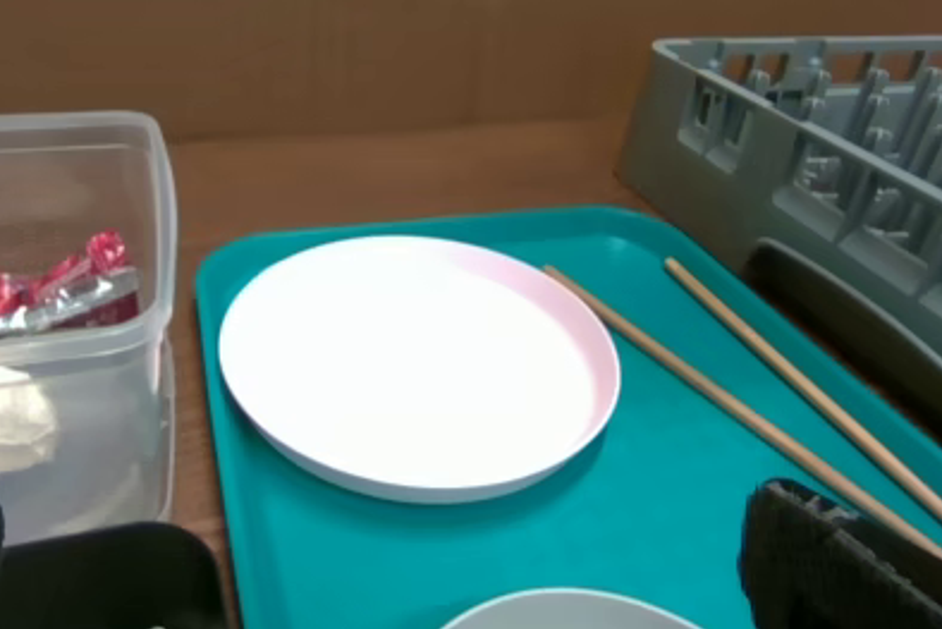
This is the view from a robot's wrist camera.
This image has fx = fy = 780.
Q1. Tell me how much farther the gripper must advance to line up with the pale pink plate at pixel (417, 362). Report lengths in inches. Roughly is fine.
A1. The gripper's remaining advance to be level with the pale pink plate at pixel (417, 362) is 9 inches.

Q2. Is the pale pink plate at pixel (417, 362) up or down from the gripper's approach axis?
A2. To aim directly at the pale pink plate at pixel (417, 362), the end effector must shift, in its own frame, down.

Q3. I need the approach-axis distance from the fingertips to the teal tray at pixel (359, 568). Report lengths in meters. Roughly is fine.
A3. Depth-wise, along the approach, the teal tray at pixel (359, 568) lies in front of the fingers by 0.13 meters.

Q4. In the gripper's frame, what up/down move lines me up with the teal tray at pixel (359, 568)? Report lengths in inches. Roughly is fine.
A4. The up/down move of the end effector in its own frame that lines it up with the teal tray at pixel (359, 568) is 6 inches down.

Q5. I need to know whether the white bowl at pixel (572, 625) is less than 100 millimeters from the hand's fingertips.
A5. No.

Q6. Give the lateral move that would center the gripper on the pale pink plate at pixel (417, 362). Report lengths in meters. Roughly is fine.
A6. Measured left/right from the fingertips, the pale pink plate at pixel (417, 362) sits 0.02 meters right.

